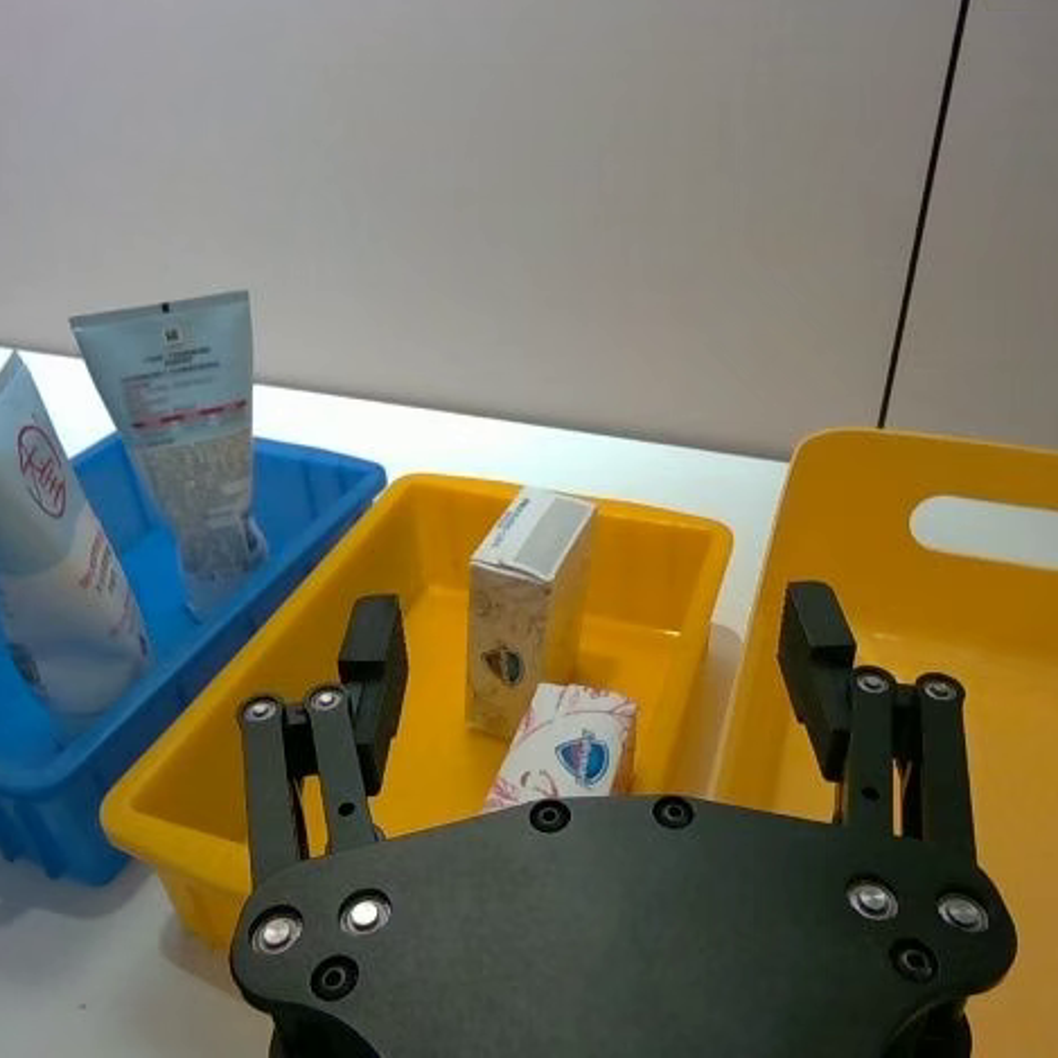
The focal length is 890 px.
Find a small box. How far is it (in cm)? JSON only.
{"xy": [533, 560], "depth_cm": 34.0}
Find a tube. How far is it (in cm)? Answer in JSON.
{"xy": [71, 616], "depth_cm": 34.7}
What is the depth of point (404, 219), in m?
0.595
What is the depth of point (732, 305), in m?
0.552
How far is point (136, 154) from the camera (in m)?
0.638
